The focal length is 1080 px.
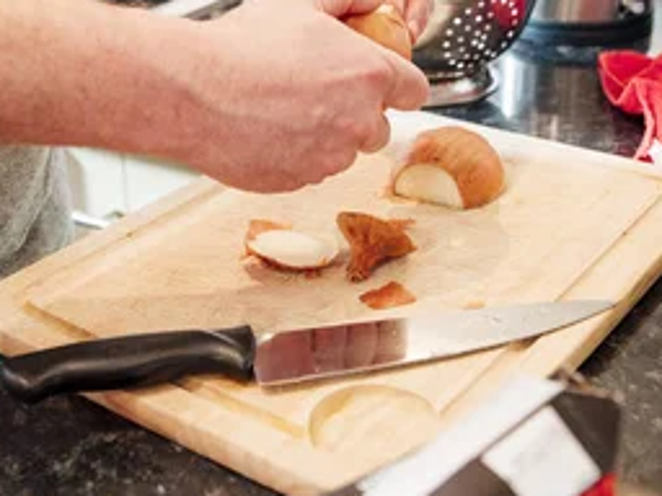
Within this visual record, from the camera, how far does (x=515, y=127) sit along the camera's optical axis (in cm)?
121

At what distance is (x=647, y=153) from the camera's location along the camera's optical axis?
1091mm

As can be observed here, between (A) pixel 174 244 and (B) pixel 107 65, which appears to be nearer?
(B) pixel 107 65

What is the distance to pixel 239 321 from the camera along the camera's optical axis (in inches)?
31.5

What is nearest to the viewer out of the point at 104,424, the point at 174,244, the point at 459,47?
the point at 104,424

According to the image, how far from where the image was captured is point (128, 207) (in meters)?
1.52

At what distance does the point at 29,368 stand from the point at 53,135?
172 millimetres

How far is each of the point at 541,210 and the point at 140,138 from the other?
438mm

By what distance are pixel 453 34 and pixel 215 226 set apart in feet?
1.43

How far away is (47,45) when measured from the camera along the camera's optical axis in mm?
579

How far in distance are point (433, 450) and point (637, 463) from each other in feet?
0.83

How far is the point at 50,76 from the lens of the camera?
58 centimetres

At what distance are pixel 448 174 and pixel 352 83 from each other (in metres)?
0.24

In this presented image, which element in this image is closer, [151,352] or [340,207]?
[151,352]

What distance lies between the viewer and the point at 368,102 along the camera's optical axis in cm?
75

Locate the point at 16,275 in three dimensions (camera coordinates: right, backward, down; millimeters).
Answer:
(-249, -844, 22)

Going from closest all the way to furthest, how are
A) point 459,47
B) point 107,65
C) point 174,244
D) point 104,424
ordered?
point 107,65, point 104,424, point 174,244, point 459,47

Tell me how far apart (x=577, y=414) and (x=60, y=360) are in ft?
1.14

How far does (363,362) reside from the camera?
716 mm

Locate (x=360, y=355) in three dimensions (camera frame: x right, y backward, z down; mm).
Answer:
(19, -722, 71)

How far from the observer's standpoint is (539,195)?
0.98m

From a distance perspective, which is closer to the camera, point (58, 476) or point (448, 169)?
point (58, 476)

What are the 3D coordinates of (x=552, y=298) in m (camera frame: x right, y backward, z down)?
(0.16, -0.82, 0.04)
